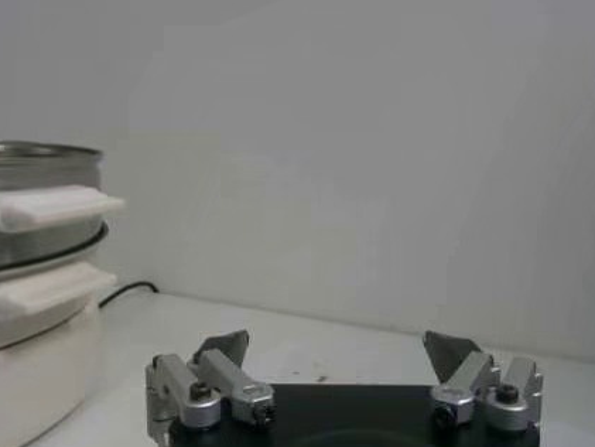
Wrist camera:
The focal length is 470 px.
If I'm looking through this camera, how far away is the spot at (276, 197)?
24.8 in

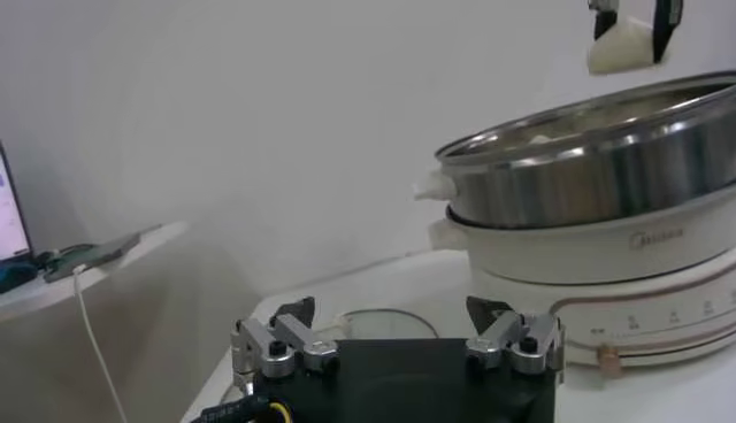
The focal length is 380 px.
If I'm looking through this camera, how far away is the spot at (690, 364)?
12.5 in

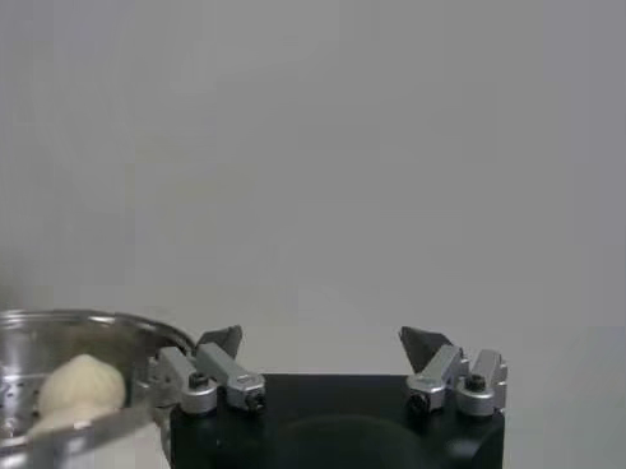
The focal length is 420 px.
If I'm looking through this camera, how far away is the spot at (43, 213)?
33.9 in

